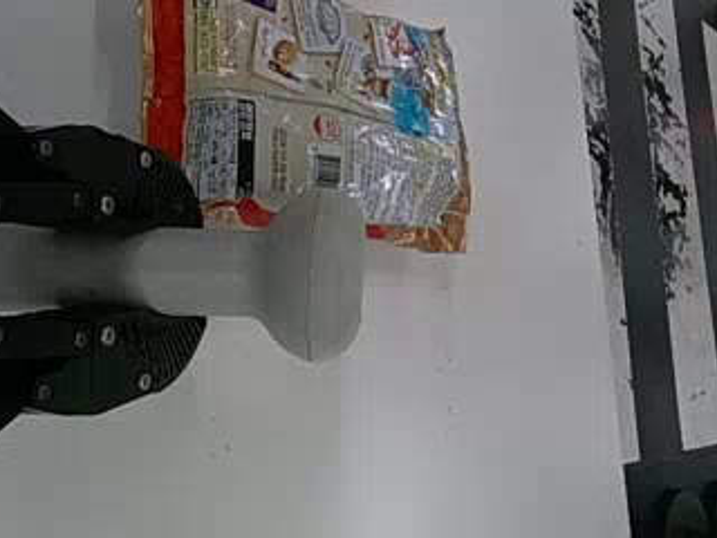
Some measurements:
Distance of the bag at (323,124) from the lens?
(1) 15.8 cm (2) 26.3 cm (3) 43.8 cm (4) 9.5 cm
(2) 26.3 cm
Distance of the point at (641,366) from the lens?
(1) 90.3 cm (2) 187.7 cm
(2) 187.7 cm
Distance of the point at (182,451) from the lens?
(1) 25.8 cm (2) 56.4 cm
(1) 25.8 cm
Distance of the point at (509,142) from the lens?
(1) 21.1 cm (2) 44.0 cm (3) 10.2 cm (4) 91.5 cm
(2) 44.0 cm
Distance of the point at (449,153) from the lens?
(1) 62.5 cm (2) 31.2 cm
(2) 31.2 cm
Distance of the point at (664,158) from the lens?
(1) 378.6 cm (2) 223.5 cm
(2) 223.5 cm
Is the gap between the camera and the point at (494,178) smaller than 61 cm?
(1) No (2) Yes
(2) Yes
